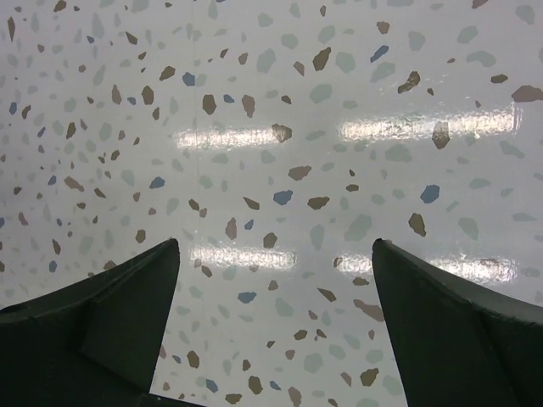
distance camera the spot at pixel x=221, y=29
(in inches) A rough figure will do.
12
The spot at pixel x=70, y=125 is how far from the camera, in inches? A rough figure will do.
15
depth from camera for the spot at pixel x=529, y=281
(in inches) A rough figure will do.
10
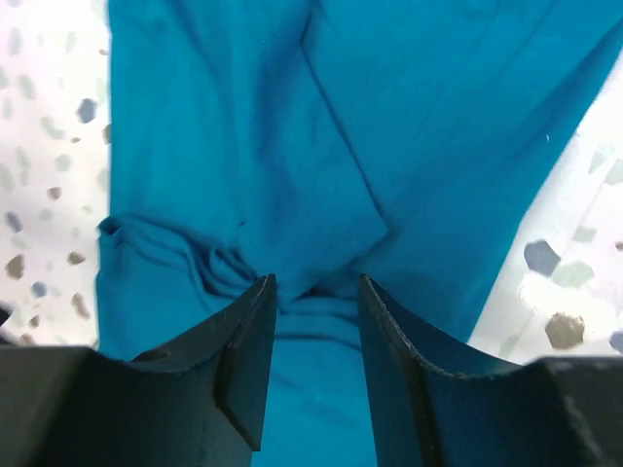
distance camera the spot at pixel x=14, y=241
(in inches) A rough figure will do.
11
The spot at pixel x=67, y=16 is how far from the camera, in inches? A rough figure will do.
8
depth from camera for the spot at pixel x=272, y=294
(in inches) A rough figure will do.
5
